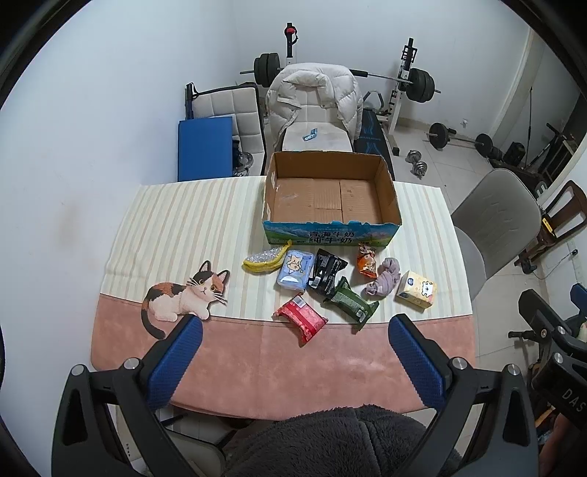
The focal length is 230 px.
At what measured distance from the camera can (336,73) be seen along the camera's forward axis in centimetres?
103.2

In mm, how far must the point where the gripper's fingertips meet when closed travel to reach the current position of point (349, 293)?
383

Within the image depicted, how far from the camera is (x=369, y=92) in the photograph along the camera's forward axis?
1659 millimetres

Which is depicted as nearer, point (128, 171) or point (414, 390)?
point (414, 390)

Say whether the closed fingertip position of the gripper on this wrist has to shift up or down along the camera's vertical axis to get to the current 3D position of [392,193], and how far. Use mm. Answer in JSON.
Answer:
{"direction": "up", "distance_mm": 179}

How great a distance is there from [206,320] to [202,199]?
38.8 cm

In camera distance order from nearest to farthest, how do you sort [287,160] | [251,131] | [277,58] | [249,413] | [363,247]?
[249,413]
[363,247]
[287,160]
[251,131]
[277,58]

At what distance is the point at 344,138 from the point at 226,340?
1260 millimetres

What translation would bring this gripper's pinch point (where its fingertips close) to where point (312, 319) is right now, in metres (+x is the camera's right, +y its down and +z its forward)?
(0.037, 0.121, 0.354)

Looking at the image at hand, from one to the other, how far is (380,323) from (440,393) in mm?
475

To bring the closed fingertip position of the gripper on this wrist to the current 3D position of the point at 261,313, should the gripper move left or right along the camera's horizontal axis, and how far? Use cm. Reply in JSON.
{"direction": "left", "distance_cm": 8.0}

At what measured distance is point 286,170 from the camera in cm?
66.7

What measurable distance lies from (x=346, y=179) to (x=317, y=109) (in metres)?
0.89

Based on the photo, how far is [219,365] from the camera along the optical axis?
17.90 inches

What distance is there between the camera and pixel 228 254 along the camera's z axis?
1.924 ft

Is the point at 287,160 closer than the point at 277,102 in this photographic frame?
Yes

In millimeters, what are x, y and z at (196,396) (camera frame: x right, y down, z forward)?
(-236, 353, 414)

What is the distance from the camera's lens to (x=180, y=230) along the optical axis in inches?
24.70

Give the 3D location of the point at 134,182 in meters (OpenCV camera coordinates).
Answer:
(-0.631, -0.258, 0.687)

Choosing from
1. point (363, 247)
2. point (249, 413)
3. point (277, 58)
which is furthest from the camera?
point (277, 58)

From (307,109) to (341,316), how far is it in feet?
4.25

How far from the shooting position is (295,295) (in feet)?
1.75

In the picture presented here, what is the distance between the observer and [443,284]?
0.53 metres

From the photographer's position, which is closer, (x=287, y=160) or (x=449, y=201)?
(x=287, y=160)

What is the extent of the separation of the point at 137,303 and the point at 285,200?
0.54 m

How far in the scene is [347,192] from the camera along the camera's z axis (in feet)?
2.17

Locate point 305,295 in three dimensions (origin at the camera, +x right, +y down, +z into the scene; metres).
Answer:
(0.024, 0.113, 0.533)
